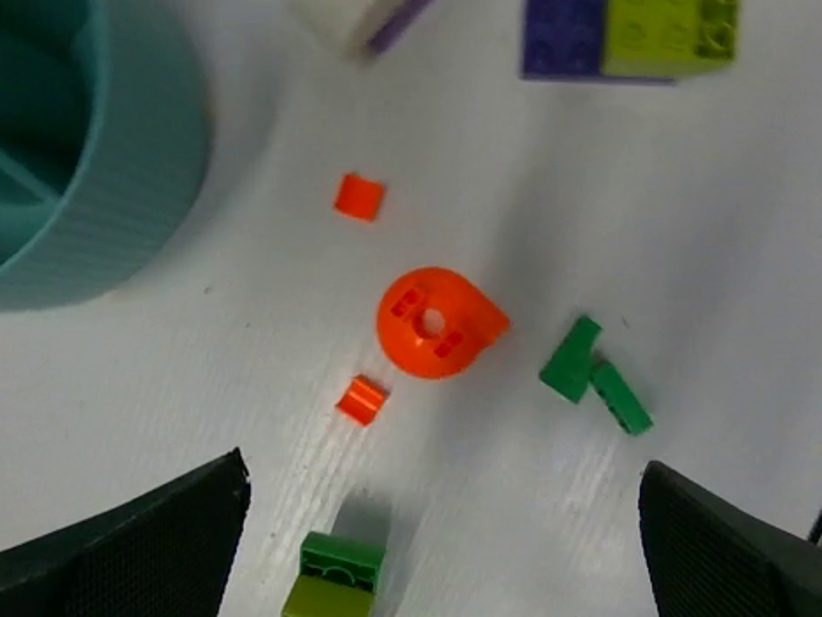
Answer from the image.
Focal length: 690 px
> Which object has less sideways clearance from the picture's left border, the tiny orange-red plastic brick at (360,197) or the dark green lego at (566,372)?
The tiny orange-red plastic brick
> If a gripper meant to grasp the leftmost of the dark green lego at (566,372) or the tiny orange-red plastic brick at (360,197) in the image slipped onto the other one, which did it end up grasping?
The dark green lego
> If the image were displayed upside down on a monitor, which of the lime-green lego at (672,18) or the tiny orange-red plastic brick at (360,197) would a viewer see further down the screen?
The lime-green lego
